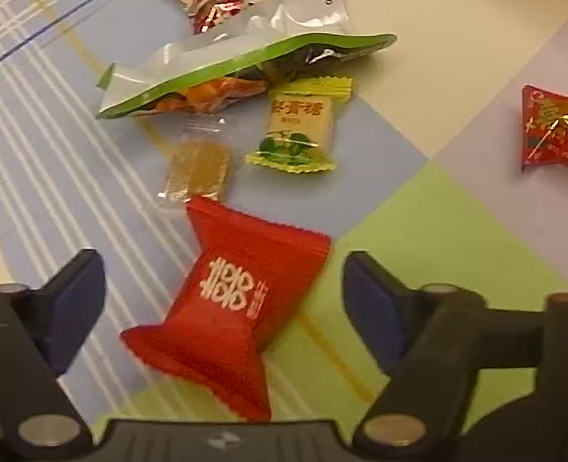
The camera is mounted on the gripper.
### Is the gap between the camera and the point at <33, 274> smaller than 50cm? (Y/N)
Y

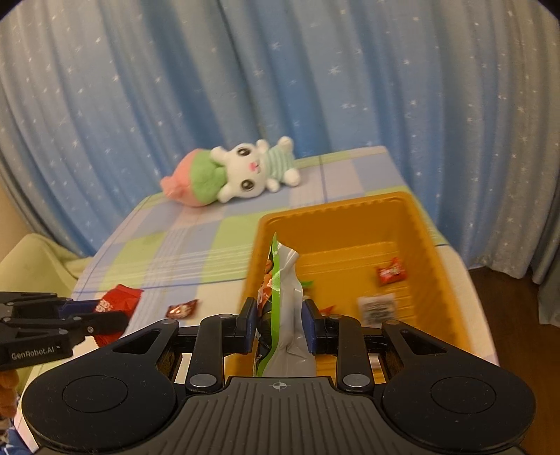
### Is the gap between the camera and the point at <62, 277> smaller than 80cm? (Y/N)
N

